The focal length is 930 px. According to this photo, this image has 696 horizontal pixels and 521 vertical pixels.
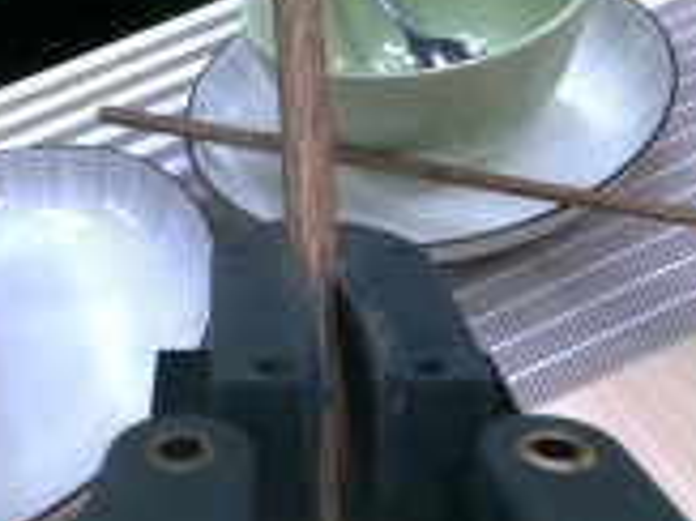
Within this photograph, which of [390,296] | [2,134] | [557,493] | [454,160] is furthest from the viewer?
[2,134]

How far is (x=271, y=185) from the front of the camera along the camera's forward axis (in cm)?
35.1

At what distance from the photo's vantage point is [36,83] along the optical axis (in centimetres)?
46.5

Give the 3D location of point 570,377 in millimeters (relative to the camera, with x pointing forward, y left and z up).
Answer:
(291, -65, -35)

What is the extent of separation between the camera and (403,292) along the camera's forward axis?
95 millimetres

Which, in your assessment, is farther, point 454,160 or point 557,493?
point 454,160

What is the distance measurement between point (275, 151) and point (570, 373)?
5.09 inches

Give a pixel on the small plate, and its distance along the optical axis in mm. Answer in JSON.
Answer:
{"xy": [582, 134], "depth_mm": 360}

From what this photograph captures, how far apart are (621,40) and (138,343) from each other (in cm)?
21.5

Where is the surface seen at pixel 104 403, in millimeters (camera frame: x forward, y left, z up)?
(296, 80, -47)

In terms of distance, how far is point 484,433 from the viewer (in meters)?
0.08

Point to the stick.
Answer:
(296, 53)

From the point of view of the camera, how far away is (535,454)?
7.6 centimetres

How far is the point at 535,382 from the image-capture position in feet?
0.95

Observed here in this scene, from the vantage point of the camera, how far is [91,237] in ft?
1.13

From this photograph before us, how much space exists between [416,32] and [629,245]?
0.12m

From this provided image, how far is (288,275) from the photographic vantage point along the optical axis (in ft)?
0.32

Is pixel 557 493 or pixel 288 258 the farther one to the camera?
pixel 288 258

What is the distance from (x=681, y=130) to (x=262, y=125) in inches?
6.20
